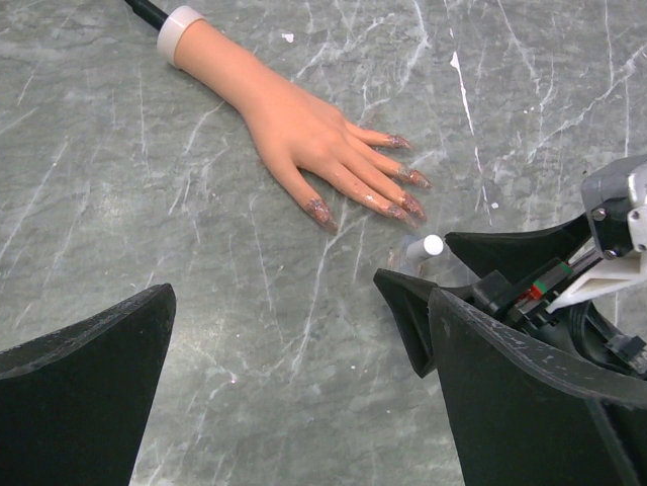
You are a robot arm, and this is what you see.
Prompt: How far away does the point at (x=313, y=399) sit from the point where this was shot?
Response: Roughly 33.6 centimetres.

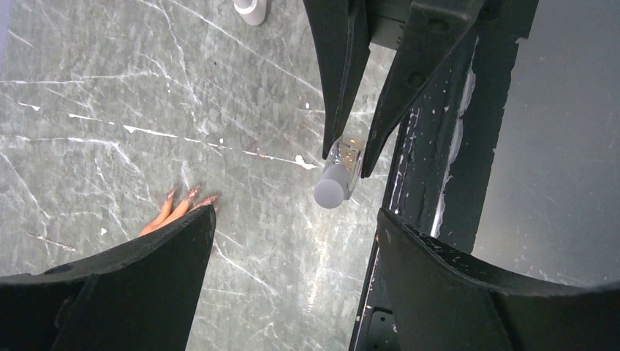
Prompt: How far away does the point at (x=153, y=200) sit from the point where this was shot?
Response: Roughly 50.6 centimetres.

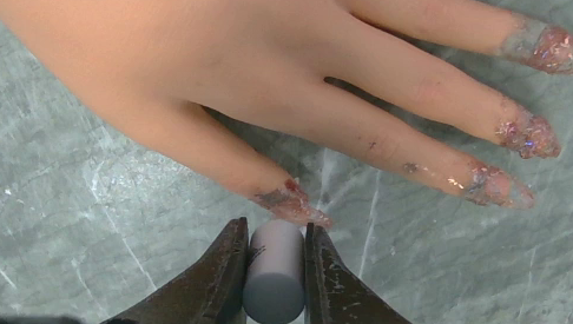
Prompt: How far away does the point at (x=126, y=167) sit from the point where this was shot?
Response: Roughly 17.4 centimetres.

